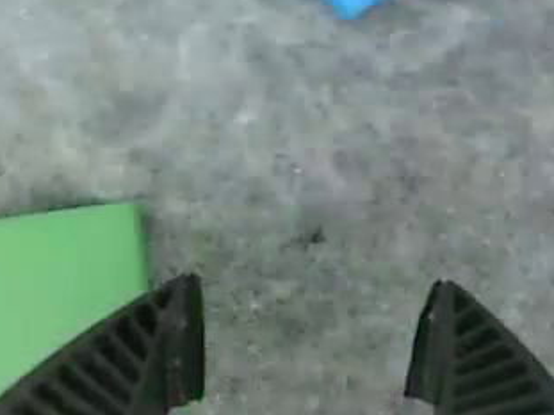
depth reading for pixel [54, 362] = 4.0 in
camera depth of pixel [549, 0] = 6.1 in
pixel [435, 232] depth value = 6.0 in
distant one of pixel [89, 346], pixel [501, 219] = Pixel [501, 219]
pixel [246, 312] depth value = 5.8 in
